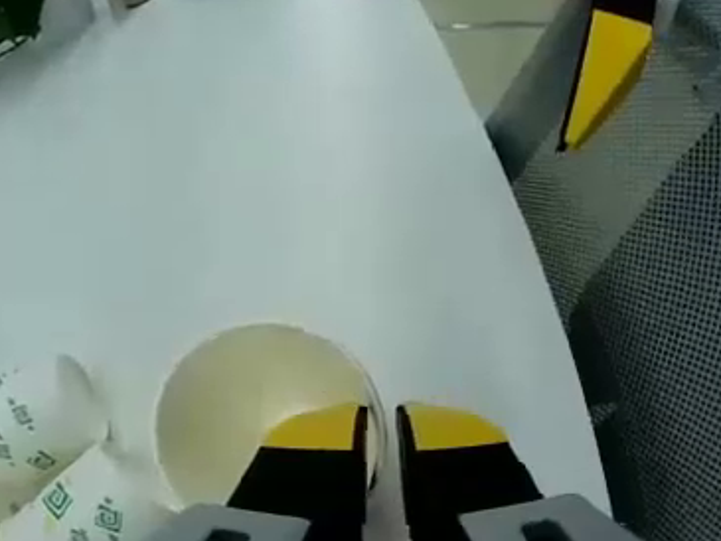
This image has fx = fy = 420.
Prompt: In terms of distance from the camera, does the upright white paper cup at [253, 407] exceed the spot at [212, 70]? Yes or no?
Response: no

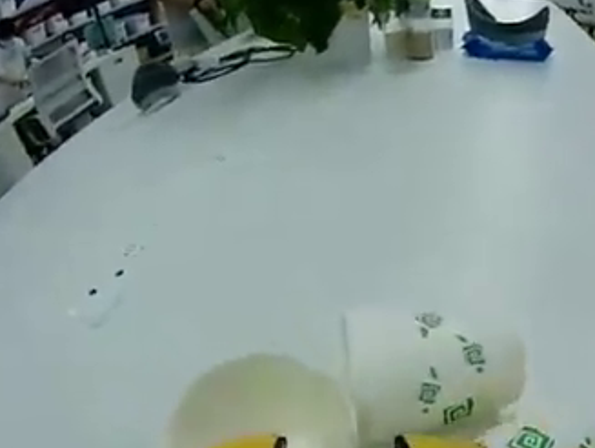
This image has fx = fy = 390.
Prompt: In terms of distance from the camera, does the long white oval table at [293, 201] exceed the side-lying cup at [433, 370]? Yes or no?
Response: yes

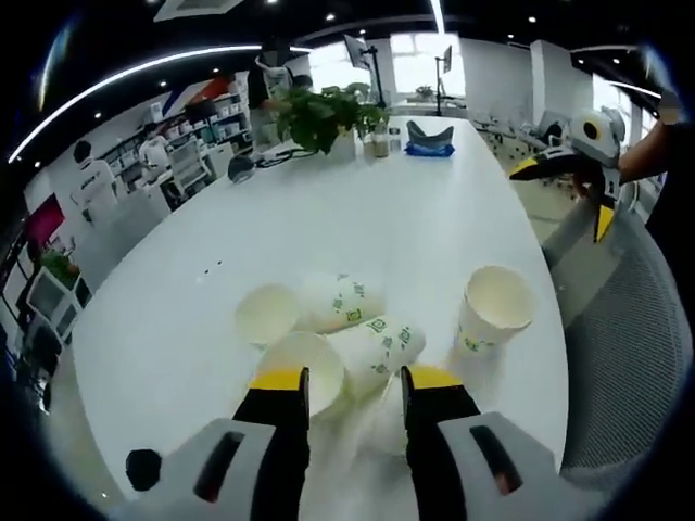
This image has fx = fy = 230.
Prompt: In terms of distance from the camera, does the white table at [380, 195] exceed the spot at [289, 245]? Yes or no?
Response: yes

